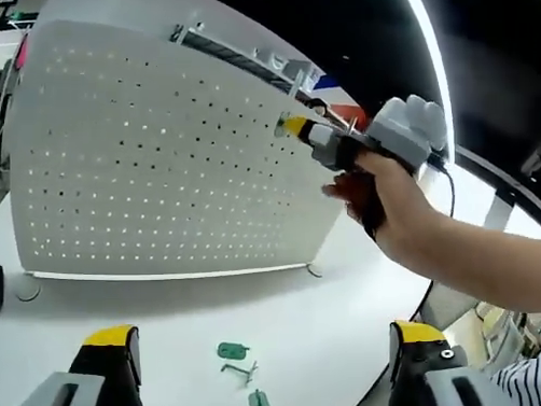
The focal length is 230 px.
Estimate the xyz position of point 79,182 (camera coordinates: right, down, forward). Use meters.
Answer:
(-0.247, -0.033, 0.219)

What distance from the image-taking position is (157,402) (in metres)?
0.164

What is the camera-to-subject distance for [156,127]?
0.845 feet

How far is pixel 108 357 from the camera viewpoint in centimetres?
5.6

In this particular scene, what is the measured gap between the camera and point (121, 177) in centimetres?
25.6

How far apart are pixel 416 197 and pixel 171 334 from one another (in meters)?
0.349

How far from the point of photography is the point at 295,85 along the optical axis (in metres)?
2.577

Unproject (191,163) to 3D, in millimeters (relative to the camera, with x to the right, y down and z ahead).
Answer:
(-113, -58, 311)

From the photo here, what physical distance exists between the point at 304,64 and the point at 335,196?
2999 mm

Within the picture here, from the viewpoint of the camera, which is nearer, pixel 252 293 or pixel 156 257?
pixel 156 257

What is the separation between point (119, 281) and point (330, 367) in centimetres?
40.0

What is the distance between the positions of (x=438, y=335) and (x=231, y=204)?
356mm

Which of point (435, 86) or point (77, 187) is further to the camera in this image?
point (435, 86)

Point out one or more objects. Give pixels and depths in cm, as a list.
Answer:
- white pegboard [153,158]: 27.5 cm
- small metal hook [246,373]: 25.3 cm
- white table [174,310]: 31.6 cm

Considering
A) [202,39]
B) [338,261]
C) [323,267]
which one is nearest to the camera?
[323,267]

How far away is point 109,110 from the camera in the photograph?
8.21 inches

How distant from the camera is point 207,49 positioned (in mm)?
2099

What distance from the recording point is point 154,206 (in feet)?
1.001
